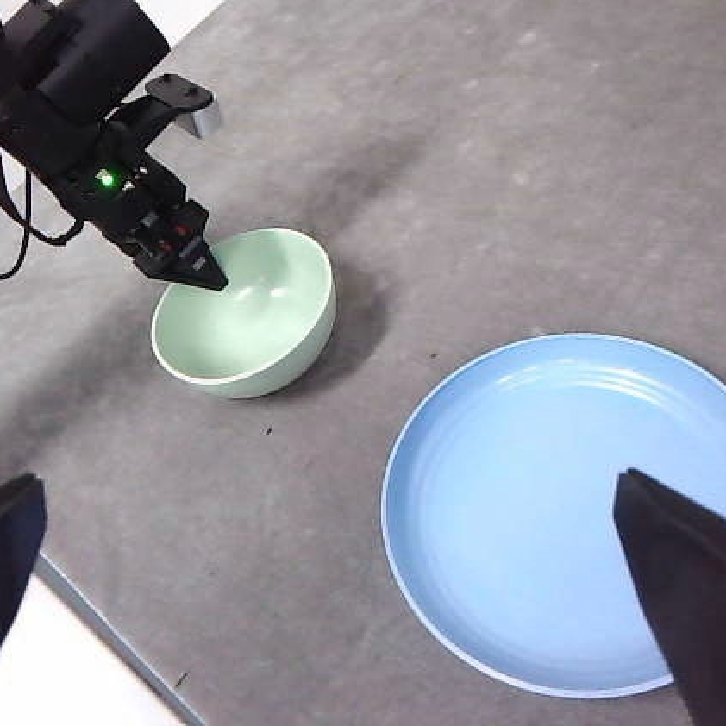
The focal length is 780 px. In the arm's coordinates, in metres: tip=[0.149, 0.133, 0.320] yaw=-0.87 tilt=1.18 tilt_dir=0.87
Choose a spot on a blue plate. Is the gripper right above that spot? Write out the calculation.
Blue plate: at (509, 459)
Spot straight below the gripper: below the picture
Gap right in the picture: about -0.004 m
Gap up in the picture: about 0.184 m
Picture right, in the arm's axes = (cos(yaw), sin(yaw)) = (cos(-0.87), sin(-0.87)) = (0.645, -0.764)
Picture up, in the arm's axes = (-sin(yaw), cos(yaw)) = (0.764, 0.645)
Move = gap right * picture right + gap up * picture up = -0.004 * (0.645, -0.764) + 0.184 * (0.764, 0.645) = (0.138, 0.122) m
New position = tip + move = (0.149, 0.133) + (0.138, 0.122) = (0.287, 0.255) m
Distance to move = sqrt(0.138^2 + 0.122^2) = 0.184 m
Lined up (within 0.02 m)? 0.184 >= 0.02, so no
